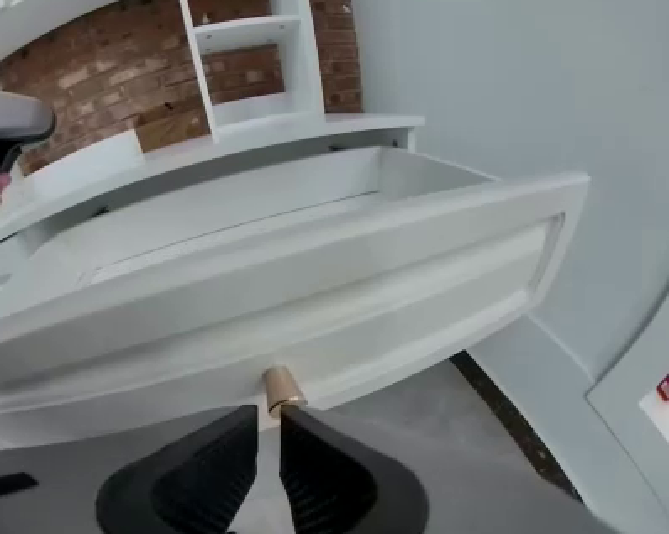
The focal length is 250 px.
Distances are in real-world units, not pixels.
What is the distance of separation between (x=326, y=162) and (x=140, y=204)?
0.258 m

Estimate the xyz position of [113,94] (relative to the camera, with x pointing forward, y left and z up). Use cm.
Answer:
(54.4, 68.1, 59.9)

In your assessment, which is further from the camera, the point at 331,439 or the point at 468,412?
the point at 468,412

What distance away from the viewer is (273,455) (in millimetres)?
600

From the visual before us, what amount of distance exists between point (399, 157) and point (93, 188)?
40.0 centimetres

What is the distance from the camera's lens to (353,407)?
0.753 metres

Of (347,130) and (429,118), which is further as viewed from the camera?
(429,118)

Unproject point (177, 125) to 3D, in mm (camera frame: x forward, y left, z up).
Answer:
(527, 383, 380)

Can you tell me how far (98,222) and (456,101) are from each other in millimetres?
833

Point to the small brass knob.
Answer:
[281,388]

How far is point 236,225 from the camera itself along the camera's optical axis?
33.5 centimetres

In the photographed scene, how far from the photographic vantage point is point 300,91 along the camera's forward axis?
0.648m

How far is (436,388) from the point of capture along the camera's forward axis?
0.795m

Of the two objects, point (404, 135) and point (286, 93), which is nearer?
point (404, 135)

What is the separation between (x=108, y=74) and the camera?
503 mm

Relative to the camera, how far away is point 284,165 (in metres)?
0.319

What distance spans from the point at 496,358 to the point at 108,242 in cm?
97.6

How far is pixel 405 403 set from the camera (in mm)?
758
